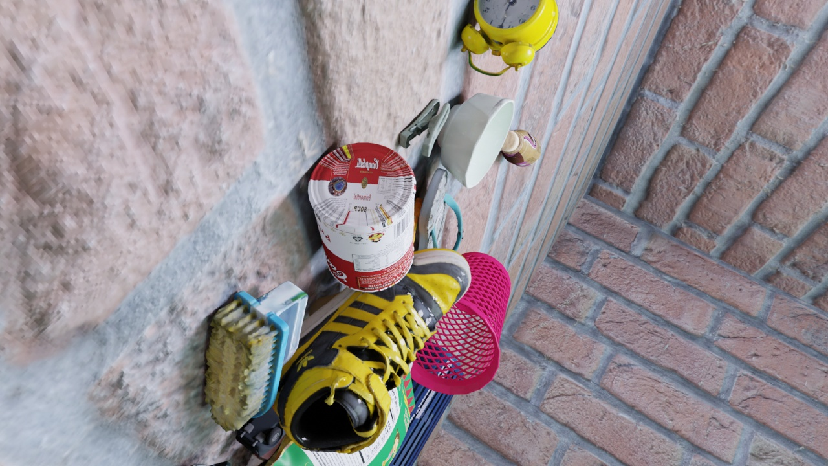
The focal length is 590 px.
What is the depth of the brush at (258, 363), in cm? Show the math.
Edge pixels: (266, 293), (236, 430)
Actual span across the view ≈ 12.1 cm
Span in pixels = sqrt((266 - 236)^2 + (430 - 293)^2) = 140 px
Depth = focal length * actual span / span in pixels = 590 * 12.1 / 140 = 51.0 cm
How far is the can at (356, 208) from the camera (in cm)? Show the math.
Edge pixels: (361, 142), (361, 291)
Actual span across the view ≈ 13.2 cm
Span in pixels = 291 - 142 = 149 px
Depth = focal length * actual span / span in pixels = 590 * 13.2 / 149 = 52.3 cm
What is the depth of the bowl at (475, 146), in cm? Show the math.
Edge pixels: (509, 99), (464, 186)
Actual span across the view ≈ 12.0 cm
Span in pixels = sqrt((509 - 464)^2 + (186 - 99)^2) = 98 px
Depth = focal length * actual span / span in pixels = 590 * 12.0 / 98 = 72.2 cm
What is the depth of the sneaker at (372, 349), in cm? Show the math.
Edge pixels: (435, 248), (311, 451)
Actual span across the view ≈ 22.5 cm
Span in pixels = sqrt((435 - 311)^2 + (451 - 248)^2) = 238 px
Depth = focal length * actual span / span in pixels = 590 * 22.5 / 238 = 55.8 cm
